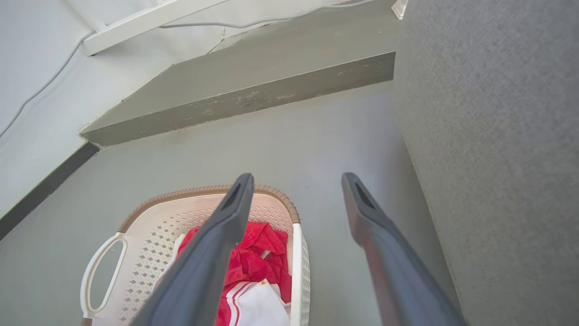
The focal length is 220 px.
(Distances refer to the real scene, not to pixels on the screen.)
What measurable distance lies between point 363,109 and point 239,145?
298 millimetres

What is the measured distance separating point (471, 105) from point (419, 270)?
0.131 metres

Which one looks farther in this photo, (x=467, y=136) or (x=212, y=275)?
(x=467, y=136)

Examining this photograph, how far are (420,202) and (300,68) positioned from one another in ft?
1.230

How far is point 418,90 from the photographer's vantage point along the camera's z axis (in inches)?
8.49

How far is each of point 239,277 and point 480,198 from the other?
28.3 cm

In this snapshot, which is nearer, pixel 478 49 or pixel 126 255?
pixel 478 49

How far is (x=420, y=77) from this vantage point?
0.207 m

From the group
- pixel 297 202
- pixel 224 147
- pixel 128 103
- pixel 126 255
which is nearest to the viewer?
pixel 126 255

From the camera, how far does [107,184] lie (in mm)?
607

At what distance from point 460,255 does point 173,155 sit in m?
0.621

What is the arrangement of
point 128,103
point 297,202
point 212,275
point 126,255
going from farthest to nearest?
point 128,103 > point 297,202 > point 126,255 > point 212,275

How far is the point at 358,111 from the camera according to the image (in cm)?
48.2

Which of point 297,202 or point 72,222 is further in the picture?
point 72,222

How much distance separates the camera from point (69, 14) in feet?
1.712

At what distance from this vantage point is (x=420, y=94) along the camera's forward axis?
0.690ft

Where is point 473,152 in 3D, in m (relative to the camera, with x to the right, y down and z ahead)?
(0.120, -0.006, 0.141)

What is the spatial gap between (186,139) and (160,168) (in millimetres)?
102

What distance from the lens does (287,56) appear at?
1.836 feet

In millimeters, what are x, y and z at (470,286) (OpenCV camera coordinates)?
(136, 94, 160)

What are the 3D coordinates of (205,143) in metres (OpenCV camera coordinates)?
(-0.224, -0.048, 0.577)

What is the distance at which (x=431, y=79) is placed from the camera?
18.7 cm

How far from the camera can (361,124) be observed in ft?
1.510
